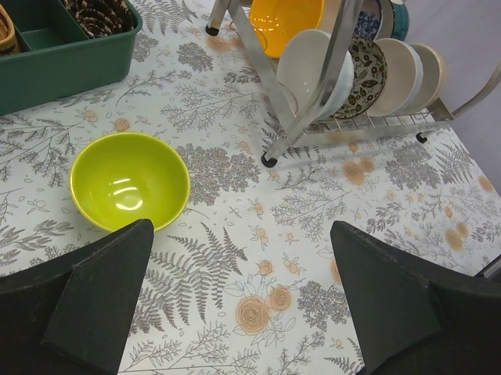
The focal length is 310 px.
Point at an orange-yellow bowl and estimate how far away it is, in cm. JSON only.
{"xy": [277, 19], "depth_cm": 47.6}
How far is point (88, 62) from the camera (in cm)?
33.8
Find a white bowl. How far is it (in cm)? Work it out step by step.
Position in the image: (404, 80)
Edge pixels: (393, 112), (400, 42)
Apparent size = sqrt((400 - 393)**2 + (112 - 42)**2) = 70 px
True size ~ 10.1 cm
Distance = focal length * true size / apparent size = 310 * 10.1 / 70 = 44.7 cm
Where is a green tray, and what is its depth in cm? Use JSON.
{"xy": [61, 62], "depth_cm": 31.5}
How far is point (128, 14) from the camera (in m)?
0.356
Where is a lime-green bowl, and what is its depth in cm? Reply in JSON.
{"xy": [129, 177], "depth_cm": 33.7}
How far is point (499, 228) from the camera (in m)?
0.600
